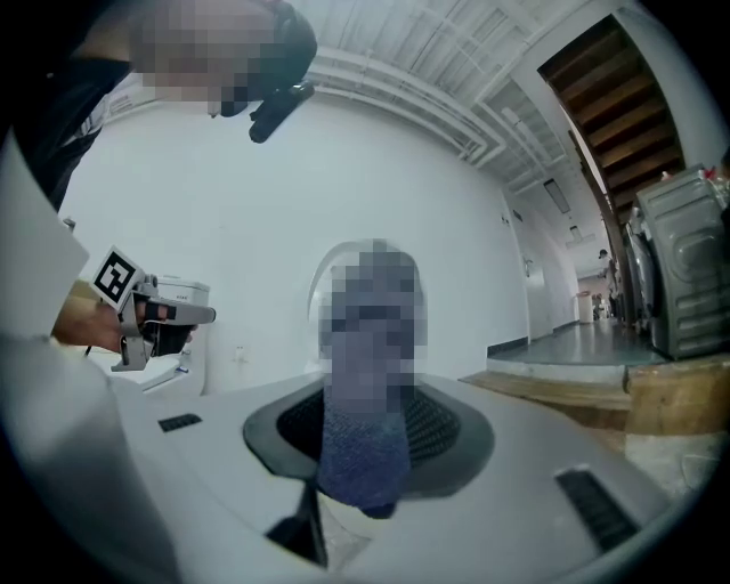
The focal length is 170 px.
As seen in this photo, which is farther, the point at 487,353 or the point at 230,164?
the point at 487,353

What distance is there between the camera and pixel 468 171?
5.316 ft

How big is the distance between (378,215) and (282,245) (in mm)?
595

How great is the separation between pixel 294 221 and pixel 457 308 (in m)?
1.16

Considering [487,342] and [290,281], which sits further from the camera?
[487,342]

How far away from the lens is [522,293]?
156.4 cm

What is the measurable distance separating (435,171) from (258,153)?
1.44 metres

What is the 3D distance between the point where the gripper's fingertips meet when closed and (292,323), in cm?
73.1

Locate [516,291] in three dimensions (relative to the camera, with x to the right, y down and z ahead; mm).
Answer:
(1532, 31, 1502)

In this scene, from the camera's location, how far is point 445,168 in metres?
1.45

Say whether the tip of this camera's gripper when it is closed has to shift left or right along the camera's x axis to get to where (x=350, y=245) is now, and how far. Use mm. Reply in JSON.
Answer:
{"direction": "left", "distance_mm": 97}

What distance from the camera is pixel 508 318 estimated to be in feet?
4.45

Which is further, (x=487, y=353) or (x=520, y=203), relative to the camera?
(x=520, y=203)

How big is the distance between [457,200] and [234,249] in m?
1.74

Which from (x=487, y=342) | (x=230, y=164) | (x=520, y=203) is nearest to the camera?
(x=230, y=164)

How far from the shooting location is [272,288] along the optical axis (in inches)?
28.67

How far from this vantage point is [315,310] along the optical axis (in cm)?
59.4

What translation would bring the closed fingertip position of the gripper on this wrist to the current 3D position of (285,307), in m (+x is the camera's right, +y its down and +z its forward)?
(-0.389, 0.034, 0.631)

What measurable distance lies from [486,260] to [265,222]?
1693 mm

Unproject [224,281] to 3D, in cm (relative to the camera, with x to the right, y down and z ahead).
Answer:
(-68.1, -3.4, 64.7)

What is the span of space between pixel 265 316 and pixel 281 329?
9.3 cm

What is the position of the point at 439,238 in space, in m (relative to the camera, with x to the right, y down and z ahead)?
(0.499, -0.364, 1.183)

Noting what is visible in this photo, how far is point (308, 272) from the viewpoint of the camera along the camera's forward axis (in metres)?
0.81

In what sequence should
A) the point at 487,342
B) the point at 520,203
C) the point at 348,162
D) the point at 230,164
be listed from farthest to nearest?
the point at 520,203
the point at 487,342
the point at 348,162
the point at 230,164

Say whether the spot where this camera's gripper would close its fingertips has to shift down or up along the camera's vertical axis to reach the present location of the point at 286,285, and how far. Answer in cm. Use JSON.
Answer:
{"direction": "up", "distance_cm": 6.6}

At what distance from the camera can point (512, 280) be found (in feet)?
4.95

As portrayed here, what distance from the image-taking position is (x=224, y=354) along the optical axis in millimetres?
591
